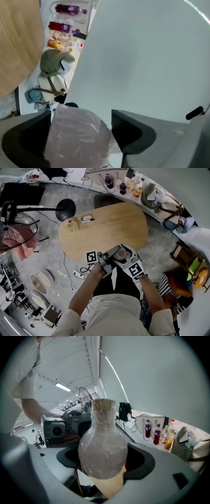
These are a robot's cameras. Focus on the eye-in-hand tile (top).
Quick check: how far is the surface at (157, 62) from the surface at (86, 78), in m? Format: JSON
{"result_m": 0.675}

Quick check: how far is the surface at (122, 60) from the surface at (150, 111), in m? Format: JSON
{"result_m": 0.618}

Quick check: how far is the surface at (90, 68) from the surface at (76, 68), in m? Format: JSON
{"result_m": 0.132}

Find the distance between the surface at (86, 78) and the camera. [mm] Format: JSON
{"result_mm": 734}

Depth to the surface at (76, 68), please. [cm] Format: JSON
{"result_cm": 70.1}

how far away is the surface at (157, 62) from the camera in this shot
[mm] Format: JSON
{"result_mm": 697}

